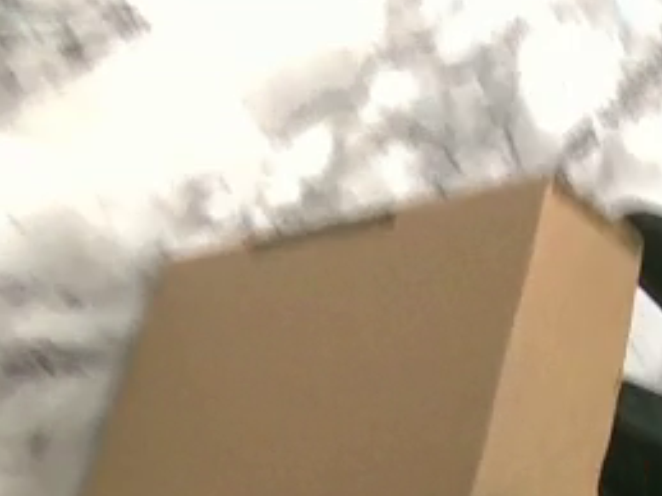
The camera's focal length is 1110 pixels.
How far off is the point at (233, 279) from whoever took this picture in metres? Just the number.

0.259

What depth does the camera see the point at (497, 464) at in metres? Just the number.

0.180

What is the distance between the camera and the point at (29, 172) in metres? Just the number.

0.279

How far into the scene is the point at (195, 239), counting from the camera in metres? Just the number.

0.305

In this image, is the point at (167, 233) over 0.2 m away from the camera? Write 1 for yes and 0 for no.

1

